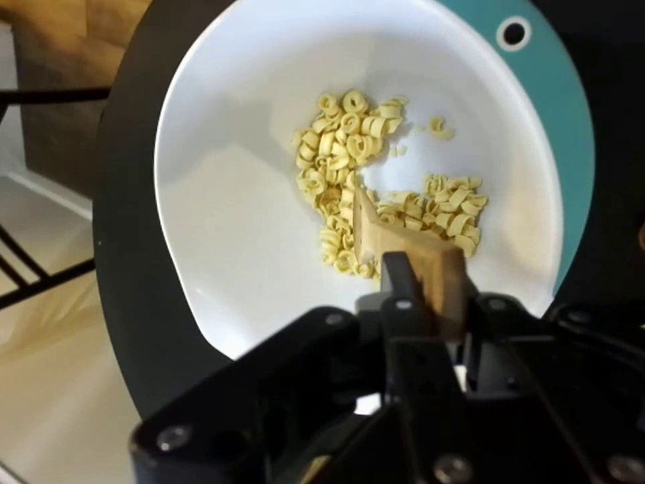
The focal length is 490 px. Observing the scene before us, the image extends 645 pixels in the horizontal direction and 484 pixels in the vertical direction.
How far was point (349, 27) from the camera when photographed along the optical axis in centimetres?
32.5

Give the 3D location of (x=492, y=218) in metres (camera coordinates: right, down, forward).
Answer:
(0.136, -0.019, 0.390)

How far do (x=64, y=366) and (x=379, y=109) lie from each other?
1.118 m

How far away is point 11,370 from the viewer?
1.175 meters

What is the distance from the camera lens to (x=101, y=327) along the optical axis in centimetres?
134.7

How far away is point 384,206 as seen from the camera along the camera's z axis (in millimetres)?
441

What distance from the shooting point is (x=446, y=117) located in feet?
1.323

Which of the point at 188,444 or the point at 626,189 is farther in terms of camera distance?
the point at 626,189

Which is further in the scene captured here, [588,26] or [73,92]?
[73,92]

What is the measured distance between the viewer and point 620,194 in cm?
36.5

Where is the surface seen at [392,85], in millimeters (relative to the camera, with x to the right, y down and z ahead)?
(58, -130, 410)

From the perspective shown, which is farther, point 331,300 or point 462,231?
point 331,300

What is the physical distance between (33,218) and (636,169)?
1941 millimetres

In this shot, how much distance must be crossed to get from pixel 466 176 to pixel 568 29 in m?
0.128

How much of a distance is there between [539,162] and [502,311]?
5.83 inches

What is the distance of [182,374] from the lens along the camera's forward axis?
72.7cm

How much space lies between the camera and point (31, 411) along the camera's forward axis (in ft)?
3.583

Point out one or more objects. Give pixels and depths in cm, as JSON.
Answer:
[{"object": "teal rim grip", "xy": [564, 127], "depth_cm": 23.1}]
